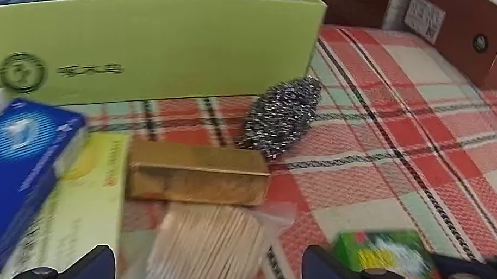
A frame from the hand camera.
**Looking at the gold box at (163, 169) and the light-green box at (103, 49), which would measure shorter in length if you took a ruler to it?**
gold box

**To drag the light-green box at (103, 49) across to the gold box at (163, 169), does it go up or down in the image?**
down

